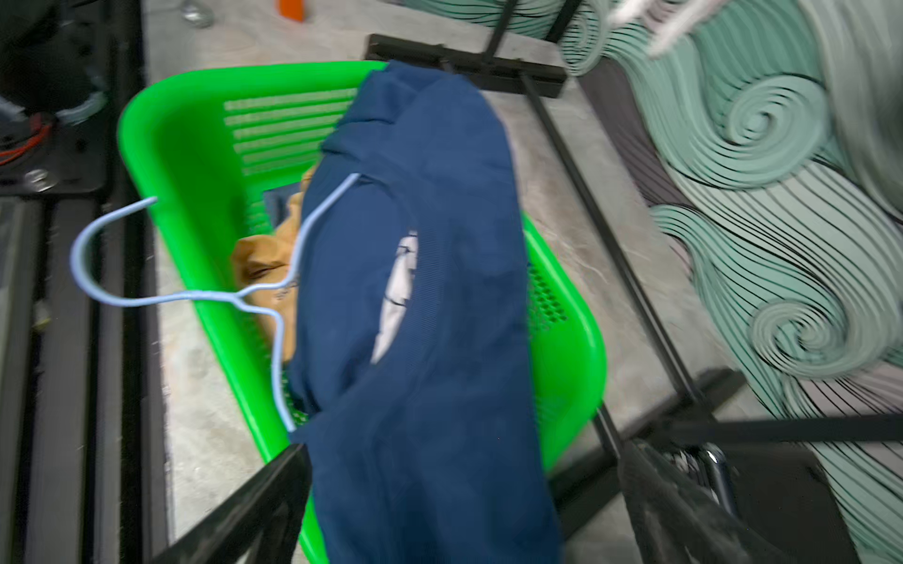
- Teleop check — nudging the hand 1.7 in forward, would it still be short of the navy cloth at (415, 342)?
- Yep
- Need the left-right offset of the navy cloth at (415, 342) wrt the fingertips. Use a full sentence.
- Relative to the jaws, the side-to-side position of the navy cloth at (415, 342) is 1.2 in left.
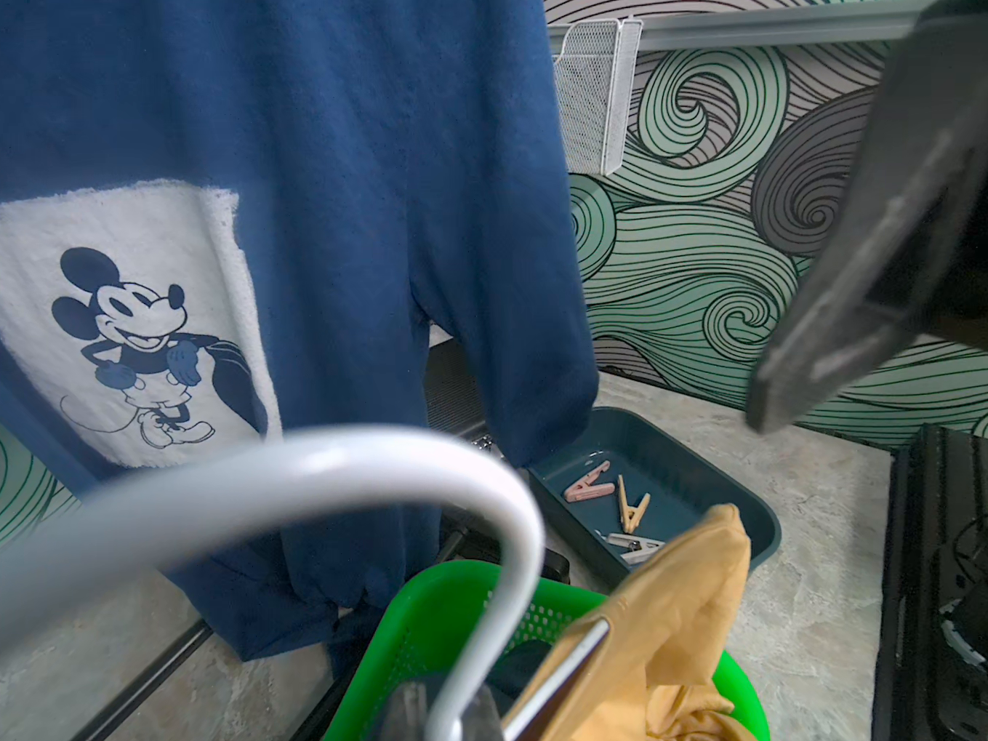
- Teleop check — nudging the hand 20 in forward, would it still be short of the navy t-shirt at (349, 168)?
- Nope
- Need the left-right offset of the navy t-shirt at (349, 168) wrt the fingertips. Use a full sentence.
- Relative to the jaws, the side-to-side position of the navy t-shirt at (349, 168) is 1.6 in left.
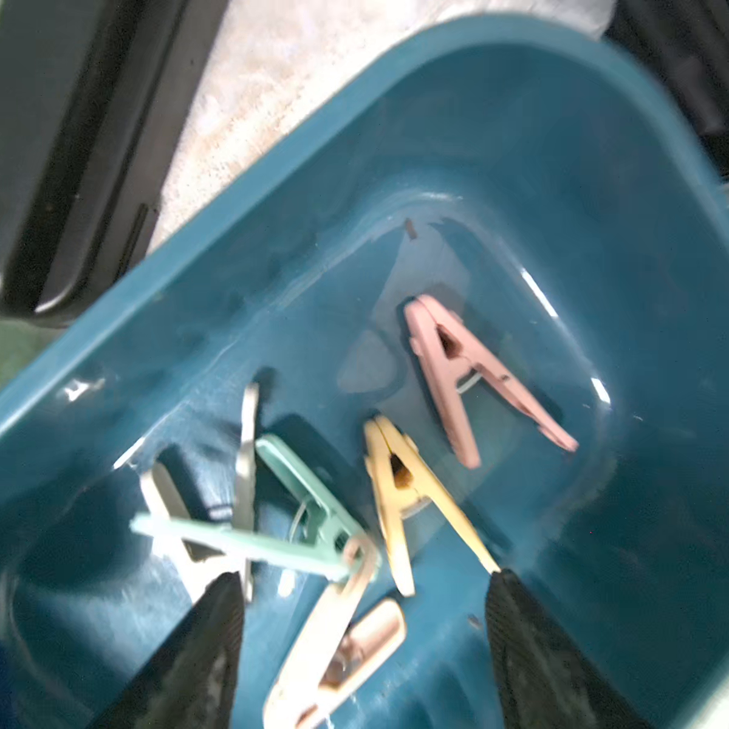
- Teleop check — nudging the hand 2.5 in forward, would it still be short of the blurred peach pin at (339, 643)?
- Nope
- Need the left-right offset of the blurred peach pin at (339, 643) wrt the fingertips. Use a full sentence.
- Relative to the jaws, the side-to-side position of the blurred peach pin at (339, 643) is 0.3 in left.
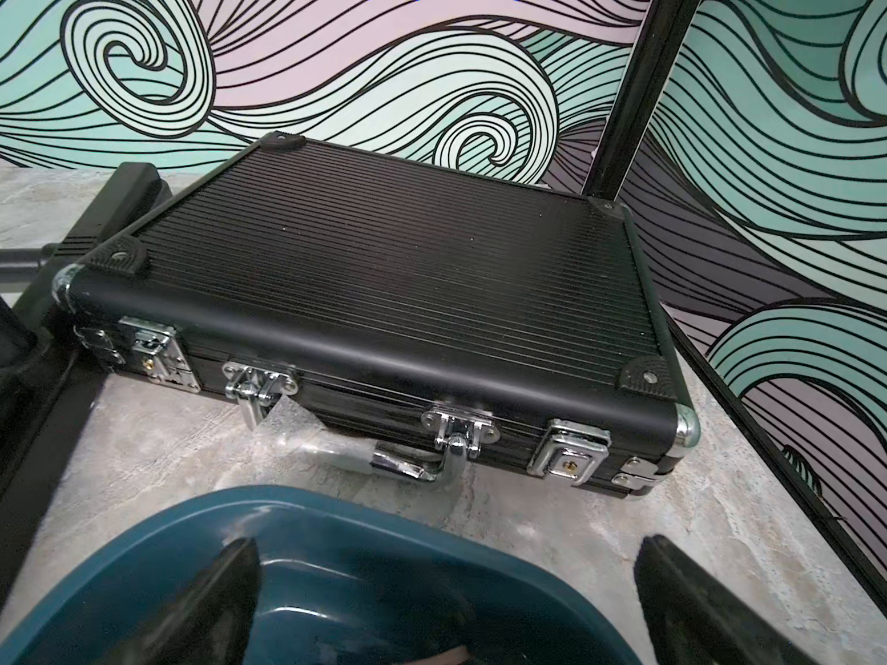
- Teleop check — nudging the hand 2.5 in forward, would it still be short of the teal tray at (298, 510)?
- Nope
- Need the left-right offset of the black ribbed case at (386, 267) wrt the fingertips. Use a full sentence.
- Relative to the jaws, the side-to-side position of the black ribbed case at (386, 267) is 1.2 in left.
